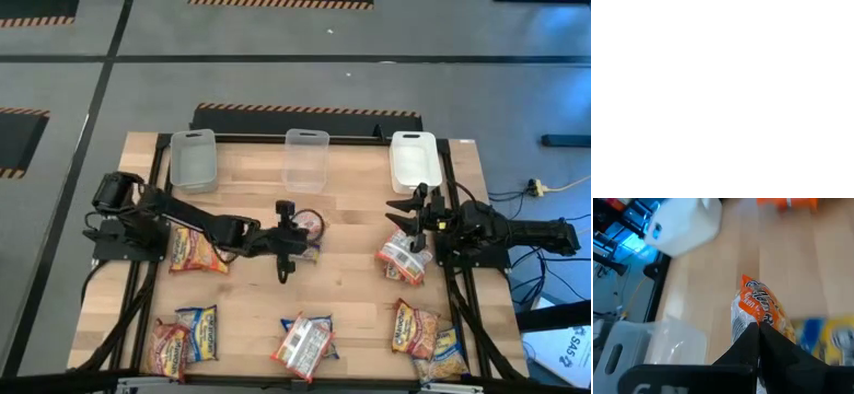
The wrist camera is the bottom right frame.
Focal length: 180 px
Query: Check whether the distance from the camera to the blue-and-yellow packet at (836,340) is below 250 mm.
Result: Yes
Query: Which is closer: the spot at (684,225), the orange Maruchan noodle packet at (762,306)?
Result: The orange Maruchan noodle packet at (762,306) is nearer the lens.
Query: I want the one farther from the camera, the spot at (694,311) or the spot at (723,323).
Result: The spot at (694,311) is more distant.
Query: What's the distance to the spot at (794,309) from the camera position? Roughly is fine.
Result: The depth is 228 mm.
